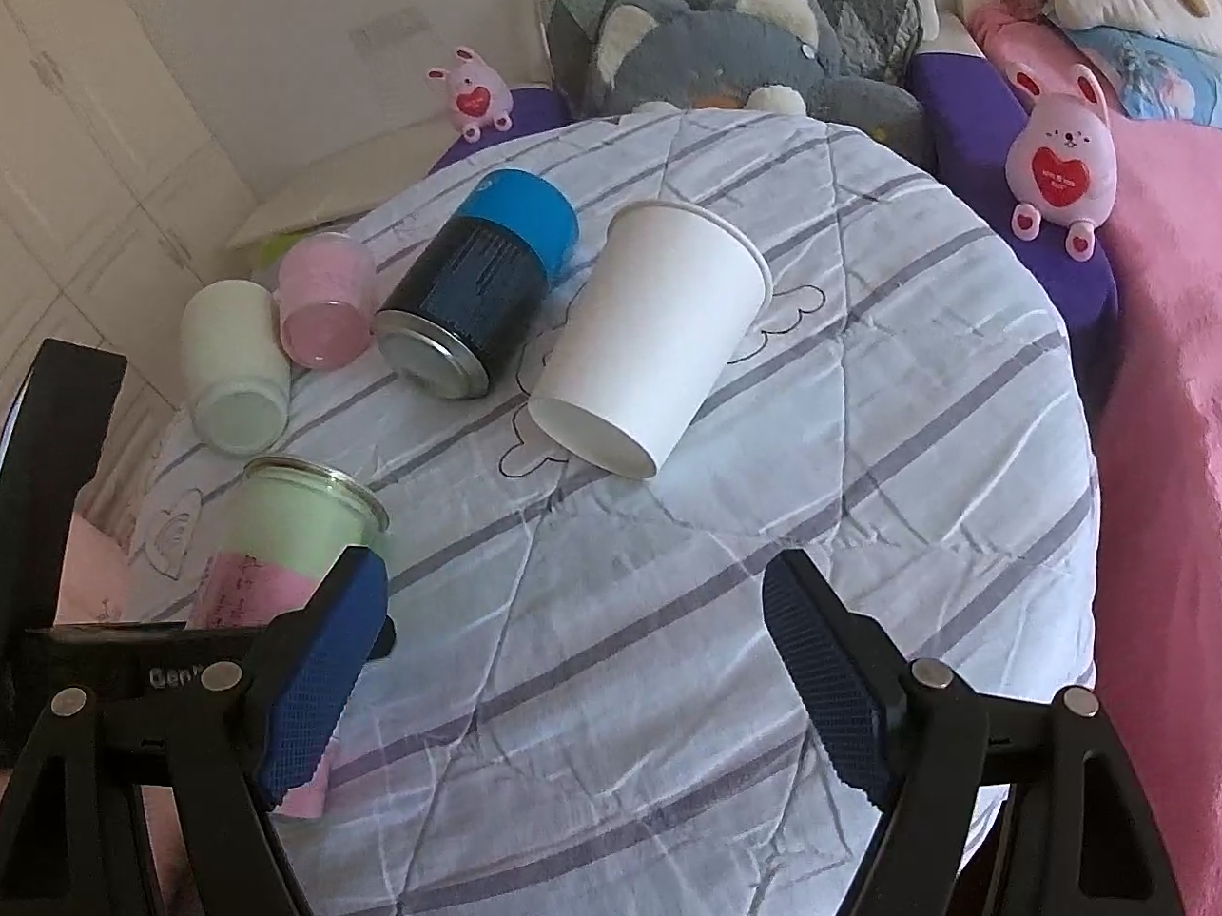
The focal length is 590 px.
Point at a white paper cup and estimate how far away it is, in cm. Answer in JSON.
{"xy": [659, 317], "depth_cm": 19.5}
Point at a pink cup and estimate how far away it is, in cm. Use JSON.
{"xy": [326, 278], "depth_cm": 32.6}
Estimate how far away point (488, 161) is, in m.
0.463
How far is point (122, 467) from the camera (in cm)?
148.7
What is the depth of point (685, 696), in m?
0.159
